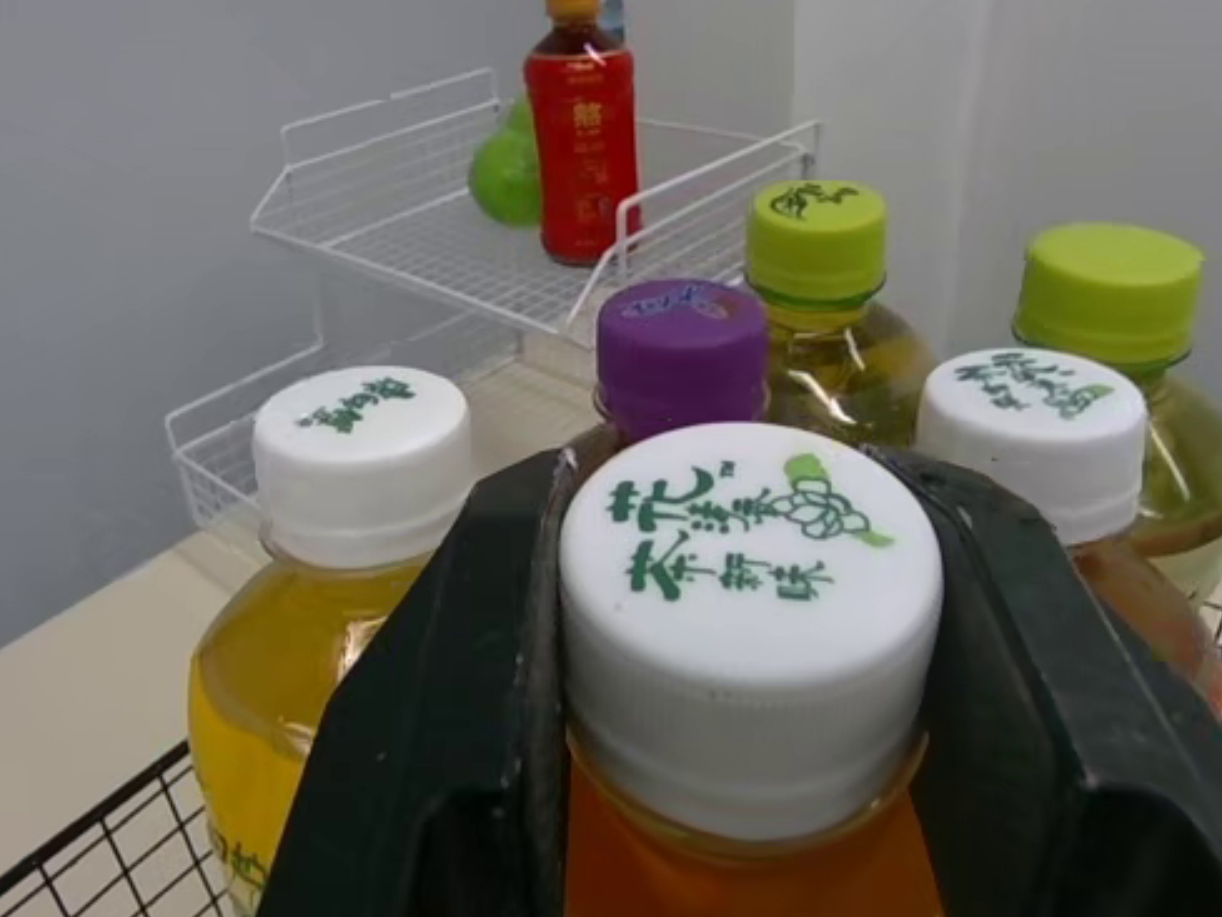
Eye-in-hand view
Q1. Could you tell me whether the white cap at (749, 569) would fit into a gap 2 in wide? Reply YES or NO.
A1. YES

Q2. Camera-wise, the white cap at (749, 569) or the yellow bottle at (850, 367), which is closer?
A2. That would be the white cap.

